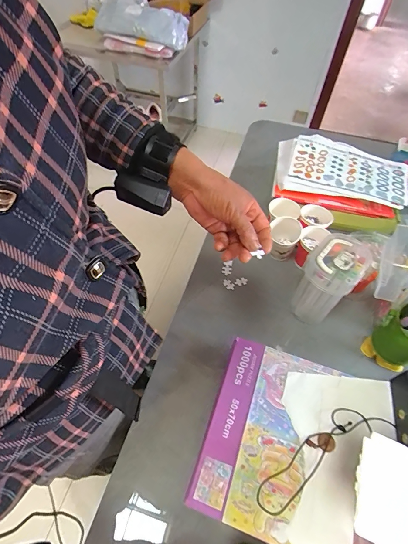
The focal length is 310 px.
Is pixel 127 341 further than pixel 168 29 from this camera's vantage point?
No

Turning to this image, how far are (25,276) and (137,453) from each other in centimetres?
41.5

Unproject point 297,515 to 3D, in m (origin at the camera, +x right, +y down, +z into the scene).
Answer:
(0.123, 0.322, 0.405)

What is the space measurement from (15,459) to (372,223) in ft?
2.482

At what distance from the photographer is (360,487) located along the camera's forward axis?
296 mm

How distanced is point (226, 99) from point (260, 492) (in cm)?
188.8

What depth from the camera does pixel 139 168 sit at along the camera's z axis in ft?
1.207

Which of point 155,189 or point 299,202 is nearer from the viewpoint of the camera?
point 155,189

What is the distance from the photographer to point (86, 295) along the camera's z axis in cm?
26.6

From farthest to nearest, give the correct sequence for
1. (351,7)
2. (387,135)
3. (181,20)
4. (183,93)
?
(387,135) > (183,93) > (181,20) > (351,7)

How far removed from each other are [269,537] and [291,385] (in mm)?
199

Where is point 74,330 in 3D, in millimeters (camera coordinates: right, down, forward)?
(-105, 48, 249)

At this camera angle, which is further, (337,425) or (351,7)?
(351,7)

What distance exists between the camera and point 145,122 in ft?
1.197

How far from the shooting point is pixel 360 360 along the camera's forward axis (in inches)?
22.69

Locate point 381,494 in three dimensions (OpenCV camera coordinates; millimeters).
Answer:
(173, 216, 298)

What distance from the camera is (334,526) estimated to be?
1.297 ft

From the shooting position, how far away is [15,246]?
179 millimetres

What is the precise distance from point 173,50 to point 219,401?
1372mm

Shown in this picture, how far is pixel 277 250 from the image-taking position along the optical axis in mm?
659

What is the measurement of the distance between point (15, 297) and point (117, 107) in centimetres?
27.2

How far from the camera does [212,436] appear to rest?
46.3cm

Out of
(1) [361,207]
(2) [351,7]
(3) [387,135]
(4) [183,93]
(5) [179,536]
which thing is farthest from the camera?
(3) [387,135]
